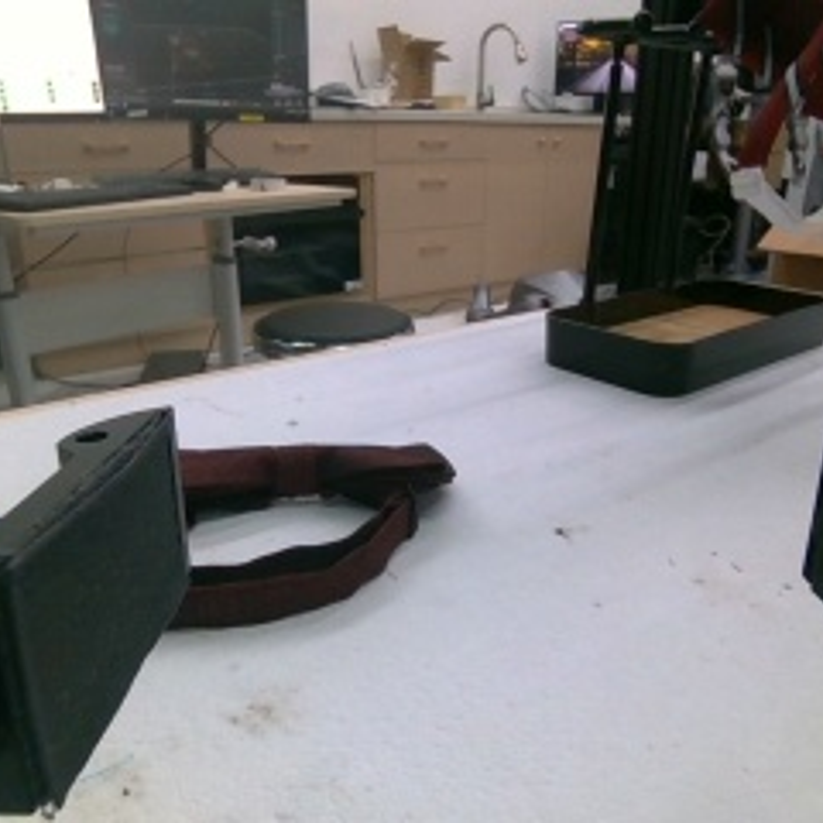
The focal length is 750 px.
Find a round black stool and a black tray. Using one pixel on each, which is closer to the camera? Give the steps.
Round black stool: pixel (306, 327), depth ≈ 142.0 cm
Black tray: pixel (660, 368), depth ≈ 39.8 cm
Depths: 39.8 < 142.0
Closer: black tray
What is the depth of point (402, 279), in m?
3.092
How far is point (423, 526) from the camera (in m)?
0.272
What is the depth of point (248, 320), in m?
2.742
